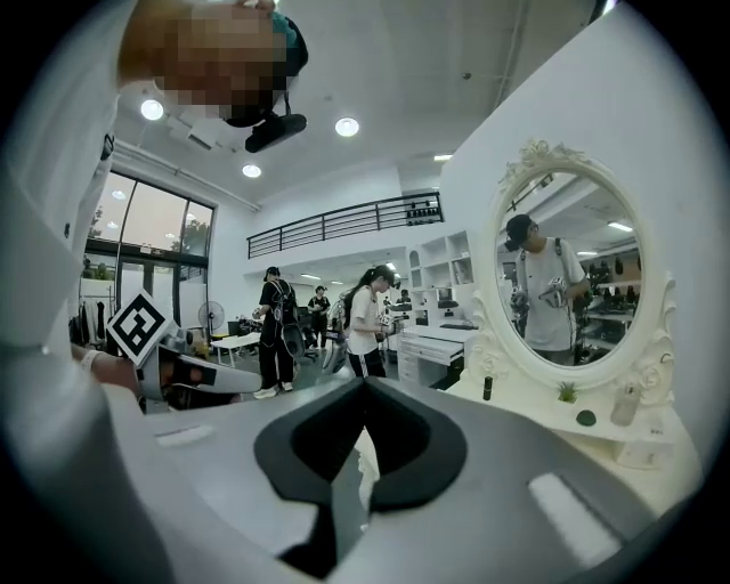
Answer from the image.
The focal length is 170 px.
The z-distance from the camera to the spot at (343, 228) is 4.38 meters.
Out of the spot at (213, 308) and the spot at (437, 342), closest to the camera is the spot at (437, 342).
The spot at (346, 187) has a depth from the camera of 4.49 meters.
